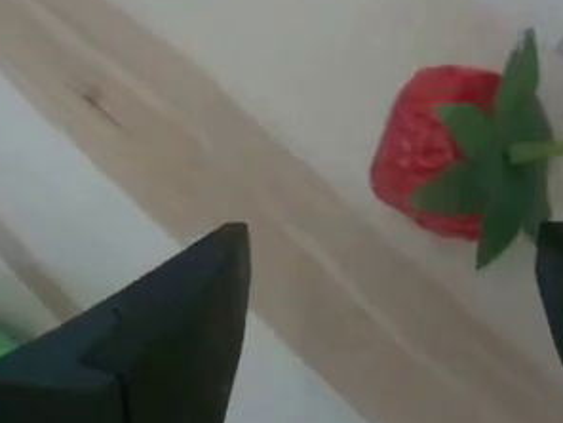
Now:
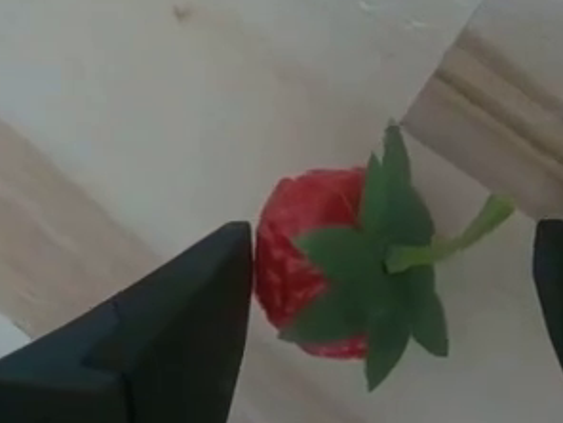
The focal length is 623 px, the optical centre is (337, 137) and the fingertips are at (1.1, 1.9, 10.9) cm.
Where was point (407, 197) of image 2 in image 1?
[532, 104]
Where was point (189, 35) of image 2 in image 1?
out of view
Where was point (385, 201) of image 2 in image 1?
[512, 103]
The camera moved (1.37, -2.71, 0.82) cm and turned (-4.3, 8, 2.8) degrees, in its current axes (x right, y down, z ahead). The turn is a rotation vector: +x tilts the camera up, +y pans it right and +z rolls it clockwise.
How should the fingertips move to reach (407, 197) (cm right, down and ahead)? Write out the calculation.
In image 1: (532, 104)
Lens distortion: small
With the camera's turn undone = (532, 104) rotated by (4.3, -8, -2.8) degrees = (438, 51)
Disparity in y = 51 - 197 = -146 px
Pixels from centre = 51 - 137 = -86 px
Depth = (focal length * move down - pixels from centre * move ahead) / disparity = (623 * (-2.71) - (-86) * 0.82) / (-146) = (-1688.33 - (-70.52)) / (-146) = -1617.81 / (-146) = 11.1 cm
Right of the camera = (x - centre x) * depth / focal length = (407 - 337) * 11.1 / 623 = 1.2 cm
Down from the camera = (y - centre y) * depth / focal length = (197 - 137) * 11.1 / 623 = 1.1 cm
Offset = (right, down, depth) - fingertips = (1.2, 1.1, 11.1) - (1.1, 1.9, 10.9) = (0.1, -0.8, 0.2) cm
Between the fingers? yes
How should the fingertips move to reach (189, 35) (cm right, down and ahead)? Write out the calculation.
In image 1: out of view, so can't triangulate
Depth by eye: about 13.1 cm
Right of the camera = (x - centre x) * depth / focal length = (189 - 337) * 13.1 / 623 = -3.1 cm
Down from the camera = (y - centre y) * depth / focal length = (35 - 137) * 13.1 / 623 = -2.1 cm
Offset = (right, down, depth) - fingertips = (-3.1, -2.1, 13.1) - (1.1, 1.9, 10.9) = (-4.2, -4.0, 2.2) cm
Between the fingers? no
